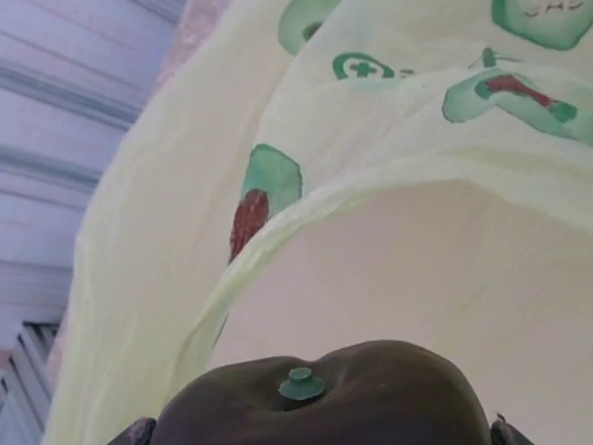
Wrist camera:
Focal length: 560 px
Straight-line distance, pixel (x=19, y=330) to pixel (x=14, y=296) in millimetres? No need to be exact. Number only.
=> 45
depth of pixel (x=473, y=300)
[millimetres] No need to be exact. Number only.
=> 257
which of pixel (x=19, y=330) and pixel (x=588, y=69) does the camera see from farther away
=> pixel (x=19, y=330)
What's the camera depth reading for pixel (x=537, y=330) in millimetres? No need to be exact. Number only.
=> 238
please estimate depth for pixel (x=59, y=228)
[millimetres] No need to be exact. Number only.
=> 587
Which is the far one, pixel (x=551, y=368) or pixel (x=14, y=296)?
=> pixel (x=14, y=296)
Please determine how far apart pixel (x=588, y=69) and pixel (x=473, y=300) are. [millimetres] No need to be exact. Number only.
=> 113
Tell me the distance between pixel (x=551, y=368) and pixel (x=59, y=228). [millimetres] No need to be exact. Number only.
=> 507
